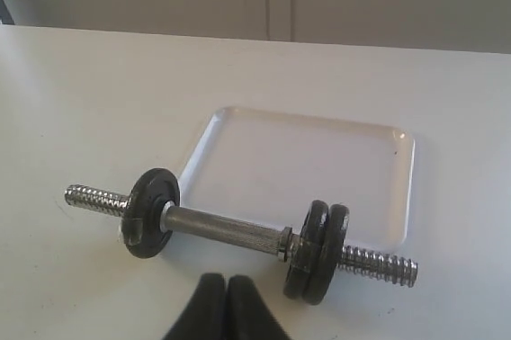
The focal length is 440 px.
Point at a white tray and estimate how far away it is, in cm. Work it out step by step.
Position in the image: (257, 167)
Endpoints: (194, 148), (409, 193)
Size in pixels = √((409 - 194)² + (193 - 148)²) = 220 px
Physical size ≈ 25.9 cm
Distance = focal length × physical size / size in pixels = 440 × 25.9 / 220 = 51.8 cm
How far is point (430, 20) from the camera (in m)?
0.778
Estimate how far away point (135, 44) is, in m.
0.773
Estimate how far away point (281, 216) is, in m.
0.487
